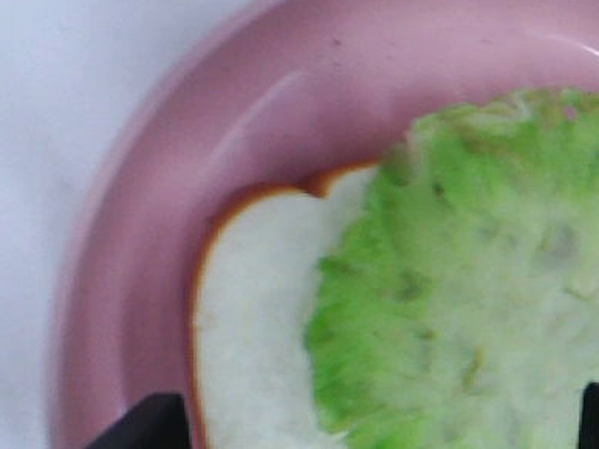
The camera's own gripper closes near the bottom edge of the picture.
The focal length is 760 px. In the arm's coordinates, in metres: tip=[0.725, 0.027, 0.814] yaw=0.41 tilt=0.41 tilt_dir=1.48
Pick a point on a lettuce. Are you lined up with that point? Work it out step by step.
Lettuce: at (537, 322)
Where the gripper would land: (327, 381)
Offset right in the picture ≈ 0.049 m
Offset up in the picture ≈ 0.013 m
Picture right, in the arm's axes = (cos(yaw), sin(yaw)) = (cos(0.41), sin(0.41)) = (0.917, 0.399)
Picture up, in the arm's axes = (-sin(yaw), cos(yaw)) = (-0.399, 0.917)
Move = offset right × picture right + offset up × picture up = 0.049 × (0.917, 0.399) + 0.013 × (-0.399, 0.917) = (0.040, 0.031) m
Target = tip + move = (0.725, 0.027) + (0.040, 0.031) = (0.765, 0.058) m
Length of the move = √(0.040² + 0.031²) = 0.051 m
Lined up (within 0.02 m)? 0.051 ≥ 0.02, so no
